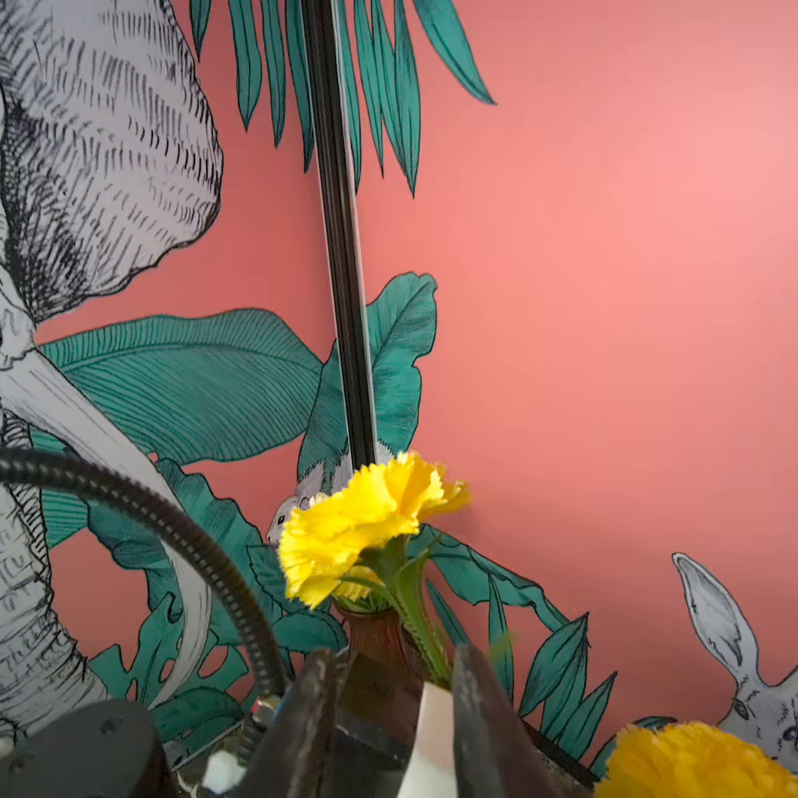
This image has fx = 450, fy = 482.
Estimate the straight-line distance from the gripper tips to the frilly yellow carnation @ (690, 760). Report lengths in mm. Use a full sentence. The frilly yellow carnation @ (690, 760) sits 146 millimeters from the gripper's fingertips.
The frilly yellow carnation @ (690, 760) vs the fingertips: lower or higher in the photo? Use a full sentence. In the photo, the frilly yellow carnation @ (690, 760) appears lower than the fingertips.
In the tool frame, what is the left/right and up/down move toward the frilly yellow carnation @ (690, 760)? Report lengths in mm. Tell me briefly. You'd move 109 millimeters to the right and 91 millimeters down.
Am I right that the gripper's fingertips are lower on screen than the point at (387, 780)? No.
